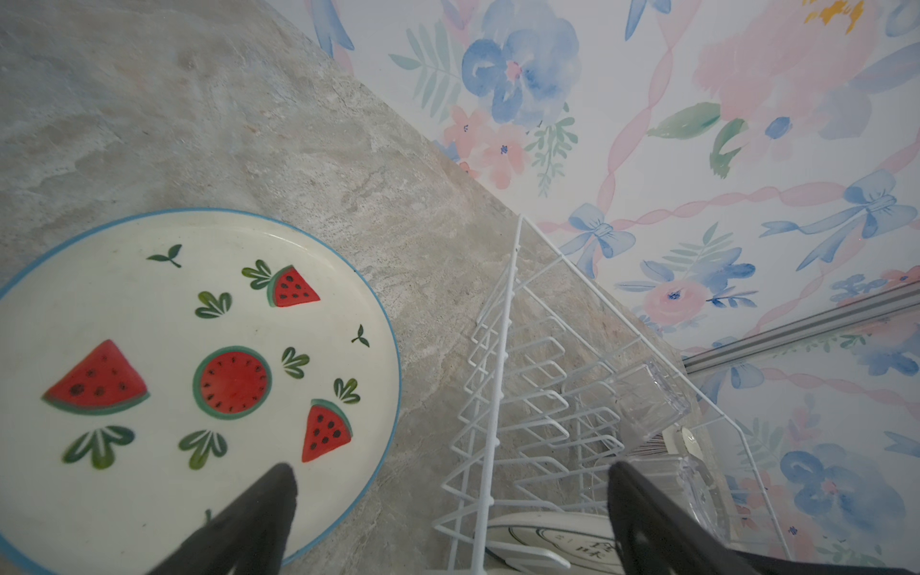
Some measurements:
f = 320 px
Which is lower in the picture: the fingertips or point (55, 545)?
point (55, 545)

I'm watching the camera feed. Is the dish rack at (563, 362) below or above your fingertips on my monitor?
above

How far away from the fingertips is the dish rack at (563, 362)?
39.8 cm

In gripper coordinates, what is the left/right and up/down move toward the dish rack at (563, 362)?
right: 16.3 cm / down: 19.7 cm

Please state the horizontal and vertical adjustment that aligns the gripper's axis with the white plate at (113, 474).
left: 15.9 cm / down: 5.0 cm

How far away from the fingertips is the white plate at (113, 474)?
17.2 cm

